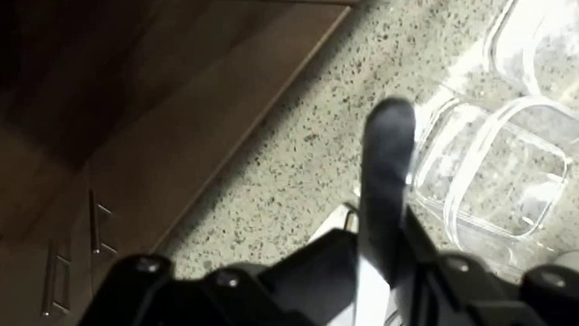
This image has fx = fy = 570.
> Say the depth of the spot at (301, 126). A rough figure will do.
The camera is 45 cm from the spot at (301, 126).
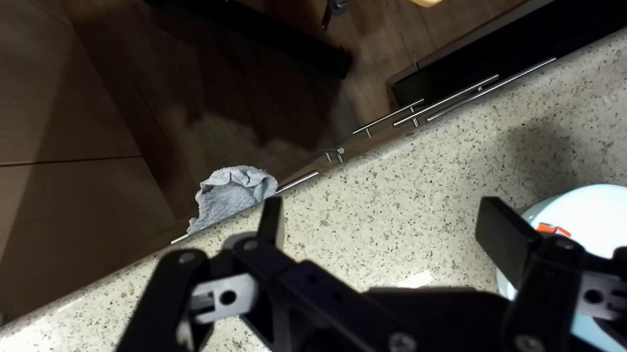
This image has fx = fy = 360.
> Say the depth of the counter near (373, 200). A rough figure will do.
The camera is 40 cm from the counter near (373, 200).
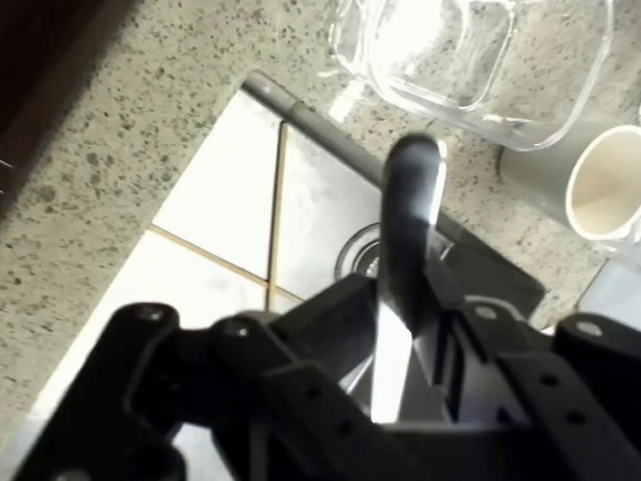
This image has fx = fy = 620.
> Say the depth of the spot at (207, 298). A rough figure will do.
The camera is 65 cm from the spot at (207, 298).
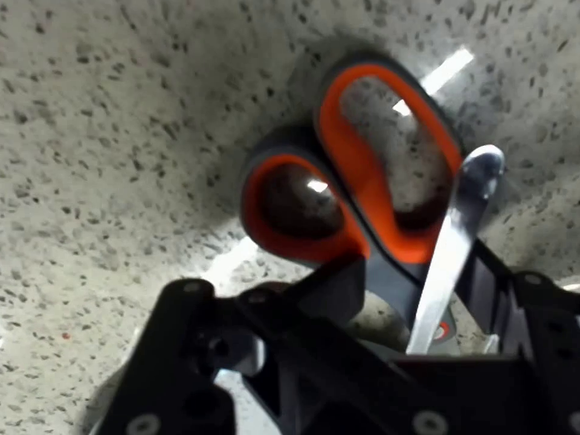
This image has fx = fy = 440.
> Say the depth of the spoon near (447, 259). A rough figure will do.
The camera is 14 cm from the spoon near (447, 259).
